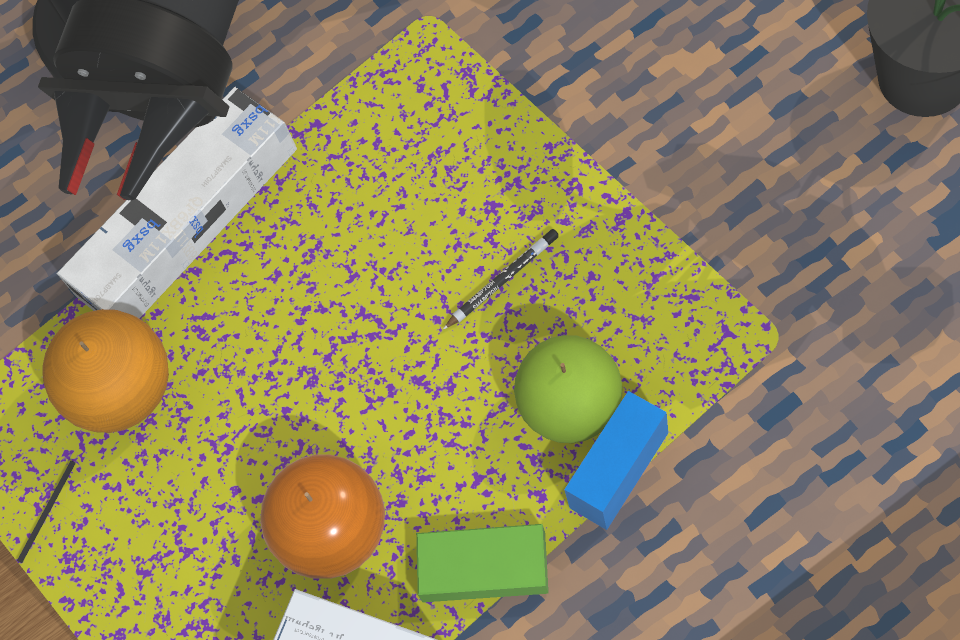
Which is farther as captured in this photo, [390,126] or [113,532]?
[390,126]

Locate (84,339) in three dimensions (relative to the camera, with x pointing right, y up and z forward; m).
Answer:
(-0.245, -0.012, 1.076)

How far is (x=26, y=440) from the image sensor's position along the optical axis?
3.721ft

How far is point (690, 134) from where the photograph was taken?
1.160m

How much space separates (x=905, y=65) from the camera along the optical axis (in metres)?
1.073

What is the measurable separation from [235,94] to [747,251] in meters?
0.358

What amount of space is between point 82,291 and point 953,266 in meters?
0.559

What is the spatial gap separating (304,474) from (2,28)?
18.04 inches

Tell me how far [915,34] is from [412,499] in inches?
16.80

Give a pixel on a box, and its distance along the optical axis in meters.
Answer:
[179,209], 1.142 meters

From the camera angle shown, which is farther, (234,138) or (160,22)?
(234,138)

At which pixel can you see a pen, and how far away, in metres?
(502, 278), 1.128 metres

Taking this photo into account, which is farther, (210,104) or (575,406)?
(575,406)

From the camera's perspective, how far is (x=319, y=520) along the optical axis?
1.015 meters

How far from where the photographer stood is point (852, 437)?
3.490 feet

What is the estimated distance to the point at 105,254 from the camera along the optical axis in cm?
113.6

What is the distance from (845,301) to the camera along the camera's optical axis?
109.9 cm

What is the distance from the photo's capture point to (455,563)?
1.043 metres

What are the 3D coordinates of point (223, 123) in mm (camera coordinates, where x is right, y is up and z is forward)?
(-172, 132, 1164)
